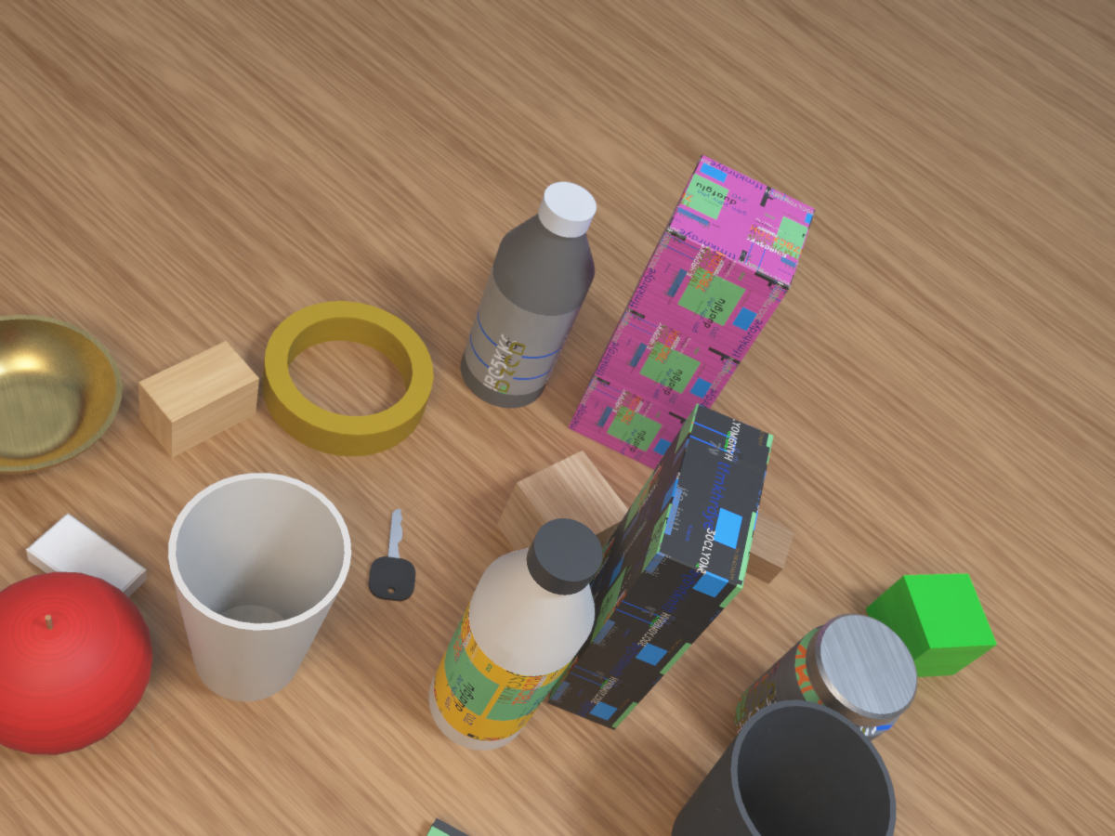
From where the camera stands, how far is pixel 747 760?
0.567 metres

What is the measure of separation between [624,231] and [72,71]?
0.415m

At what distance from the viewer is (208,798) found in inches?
21.02

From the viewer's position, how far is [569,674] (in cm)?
57.7

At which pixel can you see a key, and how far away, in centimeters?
[392, 568], 62.8 centimeters

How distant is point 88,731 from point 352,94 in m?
0.534

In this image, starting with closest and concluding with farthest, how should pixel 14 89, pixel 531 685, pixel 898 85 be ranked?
1. pixel 531 685
2. pixel 14 89
3. pixel 898 85

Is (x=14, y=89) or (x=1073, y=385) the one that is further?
(x=1073, y=385)

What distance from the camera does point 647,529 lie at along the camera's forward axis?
0.519m

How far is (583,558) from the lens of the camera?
0.465 m

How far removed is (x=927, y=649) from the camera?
25.44 inches

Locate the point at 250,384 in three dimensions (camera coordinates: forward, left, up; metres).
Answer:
(0.634, 0.176, 0.019)

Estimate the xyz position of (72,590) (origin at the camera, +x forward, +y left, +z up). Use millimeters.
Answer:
(500, 220, -78)

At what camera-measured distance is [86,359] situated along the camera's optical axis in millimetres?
632

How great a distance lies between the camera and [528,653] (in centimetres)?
48.8

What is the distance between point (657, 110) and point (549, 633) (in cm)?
59.5

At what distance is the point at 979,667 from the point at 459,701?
355mm

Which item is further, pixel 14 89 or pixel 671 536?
pixel 14 89

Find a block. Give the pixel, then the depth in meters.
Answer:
[198,398], 0.616 meters
